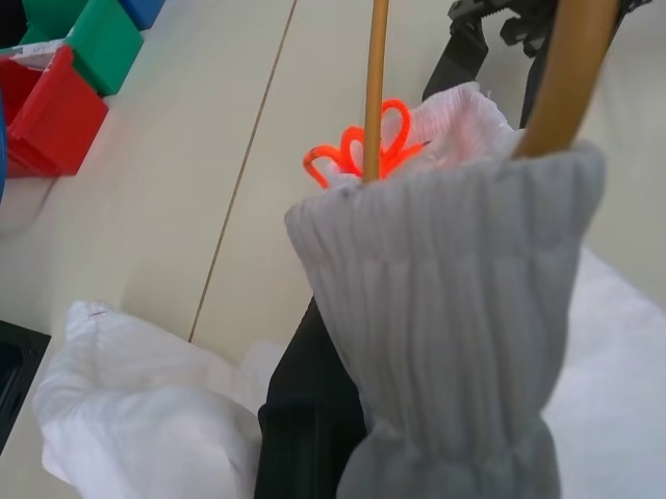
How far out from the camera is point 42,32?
53.3 cm

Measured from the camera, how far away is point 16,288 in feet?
1.28

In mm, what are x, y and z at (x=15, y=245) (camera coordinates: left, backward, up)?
(330, -420, 5)

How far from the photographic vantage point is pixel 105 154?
0.44 meters

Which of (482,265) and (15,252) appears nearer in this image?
(482,265)

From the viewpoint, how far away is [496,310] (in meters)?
0.07

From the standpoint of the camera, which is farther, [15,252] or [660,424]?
[15,252]

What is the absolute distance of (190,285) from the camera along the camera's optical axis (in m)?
0.33

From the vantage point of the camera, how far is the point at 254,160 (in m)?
0.37

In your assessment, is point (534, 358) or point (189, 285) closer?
point (534, 358)

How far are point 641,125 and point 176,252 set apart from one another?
0.37m

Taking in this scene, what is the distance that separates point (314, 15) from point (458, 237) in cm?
45.4

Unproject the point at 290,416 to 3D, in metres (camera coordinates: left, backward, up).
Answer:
(0.007, -0.067, -0.027)

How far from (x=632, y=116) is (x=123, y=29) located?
1.759 feet

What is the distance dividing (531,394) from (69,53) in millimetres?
517

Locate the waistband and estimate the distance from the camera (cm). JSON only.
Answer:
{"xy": [457, 301], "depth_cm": 7.0}

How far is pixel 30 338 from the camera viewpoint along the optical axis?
13.69 inches

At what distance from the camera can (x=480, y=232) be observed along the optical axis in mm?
68
